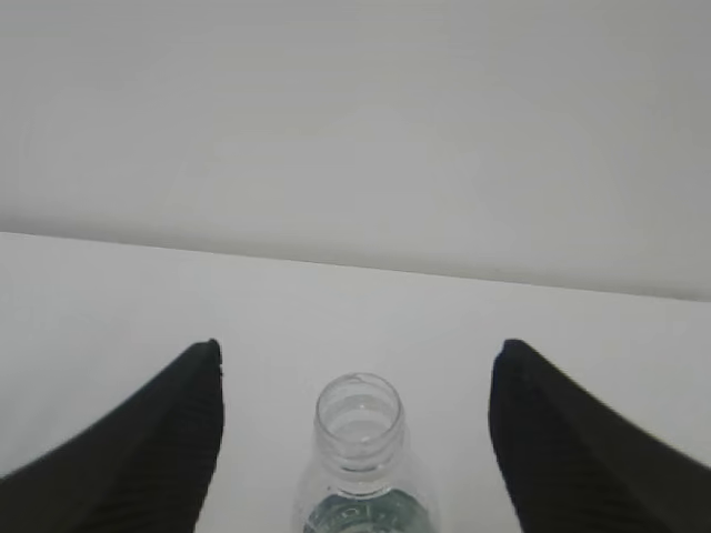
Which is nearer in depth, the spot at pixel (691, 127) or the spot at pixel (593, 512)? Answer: spot at pixel (593, 512)
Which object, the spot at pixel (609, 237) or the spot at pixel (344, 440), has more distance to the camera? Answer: spot at pixel (609, 237)
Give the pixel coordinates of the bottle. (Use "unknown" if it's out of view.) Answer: (357, 429)
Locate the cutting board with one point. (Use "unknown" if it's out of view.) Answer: unknown
